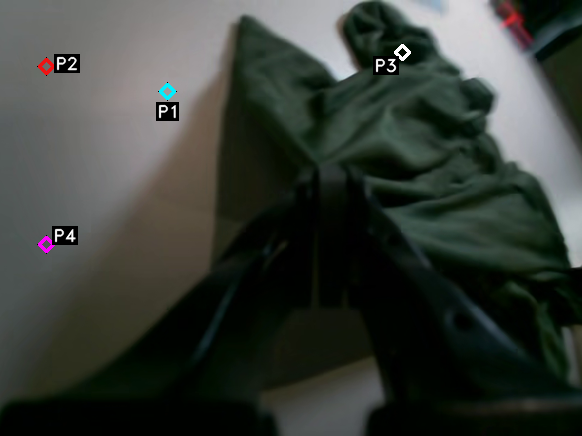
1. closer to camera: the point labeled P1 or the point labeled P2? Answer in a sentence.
I'd say the point labeled P2.
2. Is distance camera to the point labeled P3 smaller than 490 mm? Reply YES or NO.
YES.
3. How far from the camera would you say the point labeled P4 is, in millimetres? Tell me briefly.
Close to 137 mm.
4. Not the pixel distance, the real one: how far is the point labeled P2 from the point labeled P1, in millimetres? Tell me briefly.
Estimated: 52 mm.
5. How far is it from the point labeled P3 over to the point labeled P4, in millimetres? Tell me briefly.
343 mm
